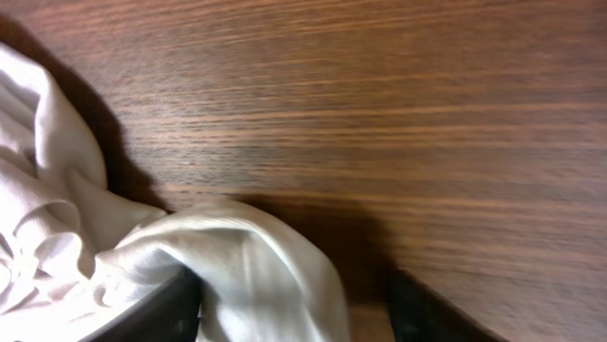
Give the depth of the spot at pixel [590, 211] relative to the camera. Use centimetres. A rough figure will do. 8
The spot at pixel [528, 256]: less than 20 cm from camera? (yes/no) yes
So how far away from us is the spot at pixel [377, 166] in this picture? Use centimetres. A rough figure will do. 9
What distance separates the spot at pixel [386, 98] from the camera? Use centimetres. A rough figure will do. 9
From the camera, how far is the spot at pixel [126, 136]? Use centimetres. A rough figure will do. 12
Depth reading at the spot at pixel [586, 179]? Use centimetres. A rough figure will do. 8
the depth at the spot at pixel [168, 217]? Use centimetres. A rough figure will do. 10
